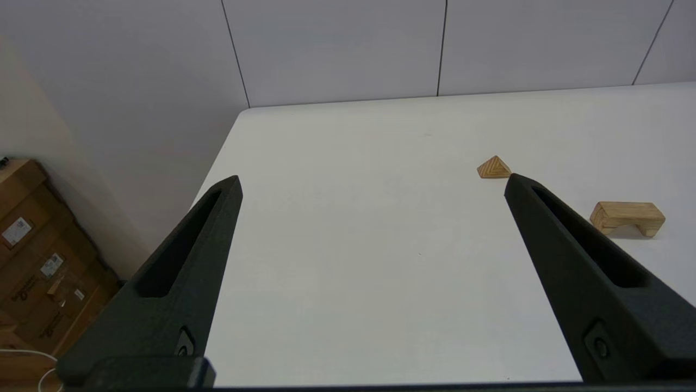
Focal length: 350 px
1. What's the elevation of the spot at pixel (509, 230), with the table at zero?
It's 0.0 cm up.
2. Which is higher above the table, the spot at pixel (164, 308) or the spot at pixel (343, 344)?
It's the spot at pixel (164, 308).
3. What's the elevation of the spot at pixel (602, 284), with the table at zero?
It's 25.5 cm up.
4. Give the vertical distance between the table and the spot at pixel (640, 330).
Its height is 25.7 cm.
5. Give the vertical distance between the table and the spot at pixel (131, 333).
It's 26.3 cm up.
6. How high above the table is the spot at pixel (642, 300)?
It's 25.7 cm up.
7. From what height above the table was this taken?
The camera is at 32.1 cm.
